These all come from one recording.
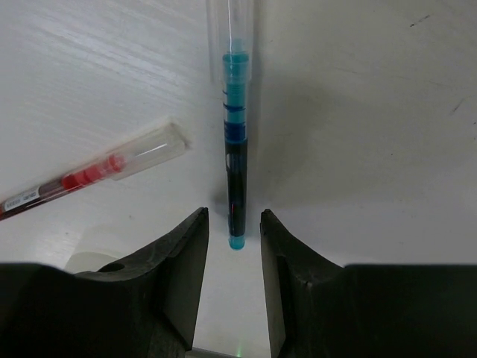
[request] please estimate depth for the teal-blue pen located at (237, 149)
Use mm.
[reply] 121 mm.
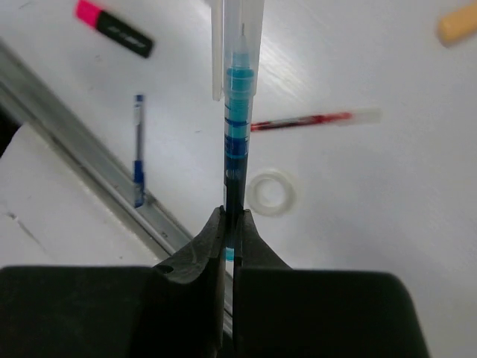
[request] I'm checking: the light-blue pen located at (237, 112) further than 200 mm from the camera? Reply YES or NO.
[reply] NO.
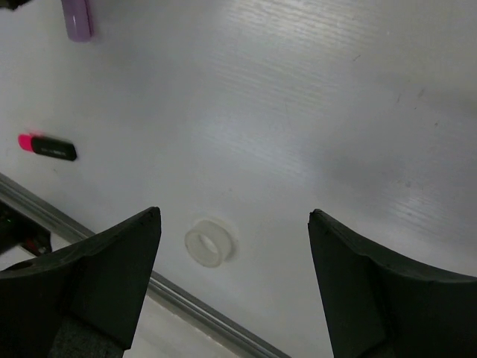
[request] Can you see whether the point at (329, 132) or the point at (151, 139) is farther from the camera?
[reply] The point at (151, 139).
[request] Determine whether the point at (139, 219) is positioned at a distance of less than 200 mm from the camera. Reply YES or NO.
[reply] YES.
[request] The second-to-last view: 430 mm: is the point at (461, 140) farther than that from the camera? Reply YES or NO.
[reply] NO.
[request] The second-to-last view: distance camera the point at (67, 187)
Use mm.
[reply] 420 mm.
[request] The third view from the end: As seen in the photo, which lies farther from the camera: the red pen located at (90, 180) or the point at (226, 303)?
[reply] The point at (226, 303).
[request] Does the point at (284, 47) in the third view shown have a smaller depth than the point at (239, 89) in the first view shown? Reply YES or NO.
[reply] NO.
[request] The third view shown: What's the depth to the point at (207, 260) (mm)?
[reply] 334 mm.
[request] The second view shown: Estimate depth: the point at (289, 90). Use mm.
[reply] 325 mm.
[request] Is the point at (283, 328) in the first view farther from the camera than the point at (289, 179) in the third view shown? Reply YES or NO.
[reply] NO.
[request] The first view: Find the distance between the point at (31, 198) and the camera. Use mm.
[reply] 154 mm.
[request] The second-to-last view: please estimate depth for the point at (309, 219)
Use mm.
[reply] 349 mm.
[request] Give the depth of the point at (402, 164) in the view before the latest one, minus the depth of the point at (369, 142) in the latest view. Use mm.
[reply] 99 mm.
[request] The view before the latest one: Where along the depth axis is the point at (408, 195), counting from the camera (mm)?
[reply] 316 mm.
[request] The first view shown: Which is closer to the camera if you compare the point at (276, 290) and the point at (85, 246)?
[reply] The point at (276, 290).
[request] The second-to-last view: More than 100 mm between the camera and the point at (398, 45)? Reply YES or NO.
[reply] YES.
